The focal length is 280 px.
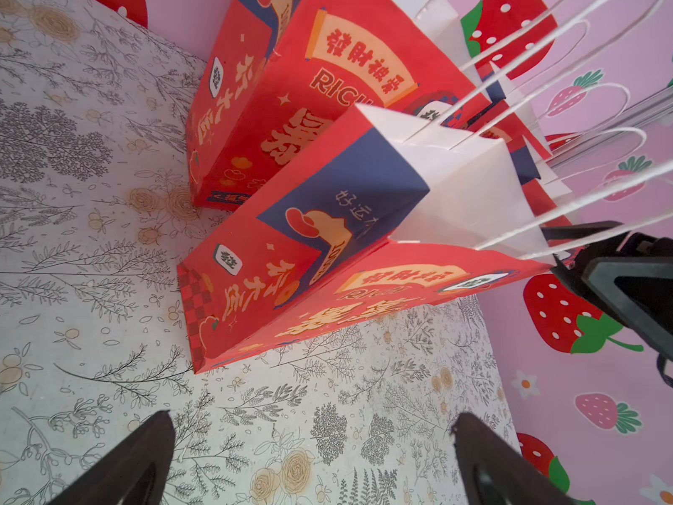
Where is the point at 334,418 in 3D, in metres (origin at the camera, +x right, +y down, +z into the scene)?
(-0.003, 0.200, 0.357)

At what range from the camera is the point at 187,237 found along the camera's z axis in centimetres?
31.3

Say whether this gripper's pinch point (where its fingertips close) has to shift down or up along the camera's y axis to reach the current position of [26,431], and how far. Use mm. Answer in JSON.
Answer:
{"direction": "down", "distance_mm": 69}

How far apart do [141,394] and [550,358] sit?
810 millimetres

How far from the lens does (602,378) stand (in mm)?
608

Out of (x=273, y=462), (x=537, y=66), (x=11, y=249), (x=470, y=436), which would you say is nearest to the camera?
(x=470, y=436)

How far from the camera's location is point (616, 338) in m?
0.604

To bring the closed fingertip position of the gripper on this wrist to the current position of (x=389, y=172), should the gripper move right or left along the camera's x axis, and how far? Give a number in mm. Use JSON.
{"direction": "right", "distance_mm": 29}

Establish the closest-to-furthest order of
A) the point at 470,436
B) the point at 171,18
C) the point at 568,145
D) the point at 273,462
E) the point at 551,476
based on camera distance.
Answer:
the point at 470,436
the point at 273,462
the point at 171,18
the point at 551,476
the point at 568,145

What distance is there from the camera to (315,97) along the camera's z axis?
8.93 inches

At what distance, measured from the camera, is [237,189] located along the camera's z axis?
1.052ft

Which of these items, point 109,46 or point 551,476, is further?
point 551,476

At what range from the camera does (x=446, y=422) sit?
0.496 m

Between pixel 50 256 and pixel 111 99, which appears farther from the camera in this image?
pixel 111 99

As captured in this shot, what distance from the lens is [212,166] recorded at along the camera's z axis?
0.904ft

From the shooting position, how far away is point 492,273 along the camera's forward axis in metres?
0.210

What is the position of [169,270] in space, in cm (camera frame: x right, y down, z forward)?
(-17.7, 1.8, 29.0)

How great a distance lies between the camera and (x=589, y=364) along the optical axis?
2.058 feet

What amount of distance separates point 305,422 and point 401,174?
306mm

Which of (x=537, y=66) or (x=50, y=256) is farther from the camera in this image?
(x=537, y=66)

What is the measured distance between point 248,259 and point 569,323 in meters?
0.764

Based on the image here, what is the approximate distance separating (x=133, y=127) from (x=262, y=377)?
1.006 feet

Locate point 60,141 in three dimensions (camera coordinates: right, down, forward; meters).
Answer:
(-0.272, -0.102, 0.267)

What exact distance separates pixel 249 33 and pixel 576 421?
870 mm

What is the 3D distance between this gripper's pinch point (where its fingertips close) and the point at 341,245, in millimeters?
87

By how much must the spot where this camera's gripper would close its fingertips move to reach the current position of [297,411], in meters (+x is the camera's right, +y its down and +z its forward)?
(-0.043, 0.124, 0.234)

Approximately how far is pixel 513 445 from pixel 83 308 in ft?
2.599
